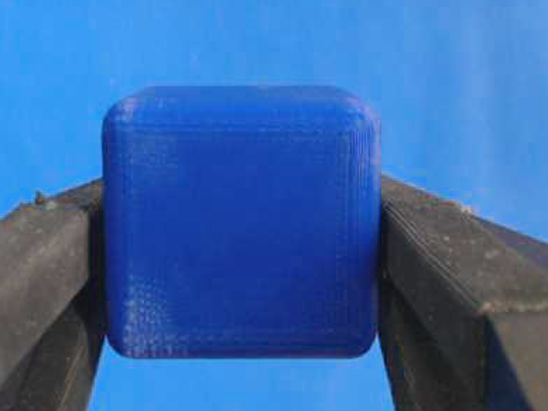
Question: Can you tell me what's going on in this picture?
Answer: A blue block with rounded edges sits between two dark gripper fingers, against a brighter blue background.

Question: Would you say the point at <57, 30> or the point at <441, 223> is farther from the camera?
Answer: the point at <57, 30>

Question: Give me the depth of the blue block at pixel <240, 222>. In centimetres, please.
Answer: 13.3 centimetres

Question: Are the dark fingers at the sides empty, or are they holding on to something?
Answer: They are holding something between them.

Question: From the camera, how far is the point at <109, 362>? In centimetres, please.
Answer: 34.9 centimetres

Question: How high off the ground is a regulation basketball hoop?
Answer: 10 feet, about 3.05 metres

